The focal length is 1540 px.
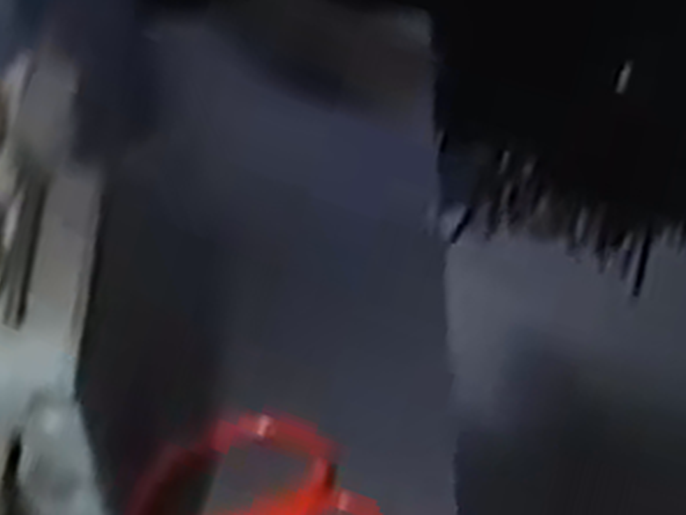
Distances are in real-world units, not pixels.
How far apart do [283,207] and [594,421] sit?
825 mm

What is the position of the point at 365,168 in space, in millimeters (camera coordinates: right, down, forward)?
(7, -31, 532)

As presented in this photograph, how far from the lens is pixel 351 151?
0.535 m

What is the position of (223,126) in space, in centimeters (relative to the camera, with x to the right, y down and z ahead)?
(-4.1, -4.5, 52.7)

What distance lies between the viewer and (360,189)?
0.529 m

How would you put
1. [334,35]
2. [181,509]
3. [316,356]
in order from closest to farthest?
[181,509] < [316,356] < [334,35]

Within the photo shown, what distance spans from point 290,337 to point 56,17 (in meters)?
0.133

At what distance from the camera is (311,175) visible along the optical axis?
1.734ft

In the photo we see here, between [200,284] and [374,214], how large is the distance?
65mm

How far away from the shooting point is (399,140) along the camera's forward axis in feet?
1.771

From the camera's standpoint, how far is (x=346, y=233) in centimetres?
52.3

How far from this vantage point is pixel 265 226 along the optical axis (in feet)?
1.714

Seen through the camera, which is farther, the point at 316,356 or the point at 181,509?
the point at 316,356

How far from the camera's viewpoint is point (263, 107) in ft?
1.744

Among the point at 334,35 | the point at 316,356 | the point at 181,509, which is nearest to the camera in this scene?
the point at 181,509

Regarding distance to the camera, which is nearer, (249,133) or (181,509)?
(181,509)

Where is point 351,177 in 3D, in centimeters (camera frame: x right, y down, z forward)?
(0.3, -2.7, 53.0)

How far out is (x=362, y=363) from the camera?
1.643 ft

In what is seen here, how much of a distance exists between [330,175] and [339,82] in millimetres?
36

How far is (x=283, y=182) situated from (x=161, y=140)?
44mm

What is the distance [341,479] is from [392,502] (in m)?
0.017

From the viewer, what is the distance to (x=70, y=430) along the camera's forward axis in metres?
0.301
